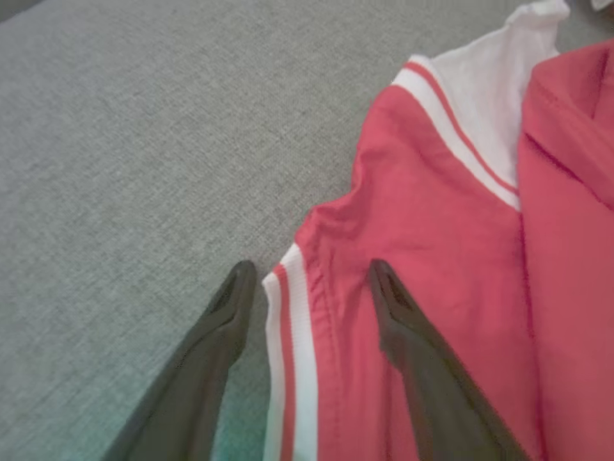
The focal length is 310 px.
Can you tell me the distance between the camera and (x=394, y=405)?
87 mm

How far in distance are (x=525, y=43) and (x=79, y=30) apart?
7.76 inches

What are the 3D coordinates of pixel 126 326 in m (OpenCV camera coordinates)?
(-0.053, 0.028, 0.090)

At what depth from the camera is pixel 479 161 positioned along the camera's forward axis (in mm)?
119

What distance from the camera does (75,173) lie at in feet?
0.346

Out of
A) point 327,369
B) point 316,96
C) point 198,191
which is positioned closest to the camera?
point 327,369

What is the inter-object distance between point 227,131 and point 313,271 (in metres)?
0.065

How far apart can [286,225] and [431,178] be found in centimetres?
5.6

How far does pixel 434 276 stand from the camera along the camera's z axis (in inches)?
4.07

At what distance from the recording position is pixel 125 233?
0.100 metres

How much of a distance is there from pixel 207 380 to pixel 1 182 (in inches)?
3.87

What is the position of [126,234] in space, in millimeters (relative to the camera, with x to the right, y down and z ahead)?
(-58, 1, 100)

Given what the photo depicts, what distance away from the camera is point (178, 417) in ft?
0.193

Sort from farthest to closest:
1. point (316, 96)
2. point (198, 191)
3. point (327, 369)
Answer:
point (316, 96) → point (198, 191) → point (327, 369)

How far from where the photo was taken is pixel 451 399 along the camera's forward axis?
6.2 cm

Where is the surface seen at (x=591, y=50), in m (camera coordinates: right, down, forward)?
(0.126, -0.080, 0.133)

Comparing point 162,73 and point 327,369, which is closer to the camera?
point 327,369

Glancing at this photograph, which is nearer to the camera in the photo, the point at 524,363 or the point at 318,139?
the point at 524,363

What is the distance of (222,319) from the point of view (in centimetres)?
8.1

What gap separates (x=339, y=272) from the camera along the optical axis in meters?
0.101

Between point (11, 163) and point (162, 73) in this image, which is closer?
point (11, 163)

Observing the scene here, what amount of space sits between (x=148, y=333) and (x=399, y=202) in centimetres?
9.1

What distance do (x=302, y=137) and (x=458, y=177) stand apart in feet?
0.204
